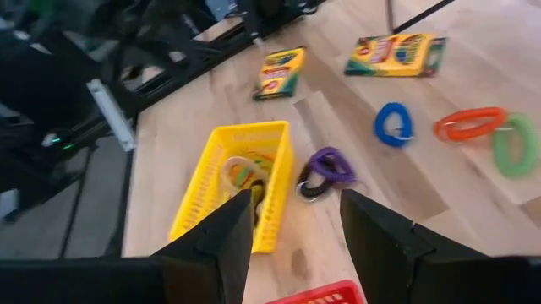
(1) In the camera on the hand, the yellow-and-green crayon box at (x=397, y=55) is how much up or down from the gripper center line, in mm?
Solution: Around 49 mm up, I think.
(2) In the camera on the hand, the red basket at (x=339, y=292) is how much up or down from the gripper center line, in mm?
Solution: Around 120 mm down, I think.
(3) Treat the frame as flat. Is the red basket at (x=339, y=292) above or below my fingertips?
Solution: In the frame, the red basket at (x=339, y=292) is below the fingertips.
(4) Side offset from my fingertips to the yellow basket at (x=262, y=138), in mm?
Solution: Around 27 mm left.
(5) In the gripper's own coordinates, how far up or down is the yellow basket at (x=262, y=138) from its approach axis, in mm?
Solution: Shift 49 mm down.
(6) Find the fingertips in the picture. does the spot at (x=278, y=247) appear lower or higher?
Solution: The spot at (x=278, y=247) is lower in the picture.
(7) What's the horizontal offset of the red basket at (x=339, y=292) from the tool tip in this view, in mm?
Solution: 39 mm right, more or less.
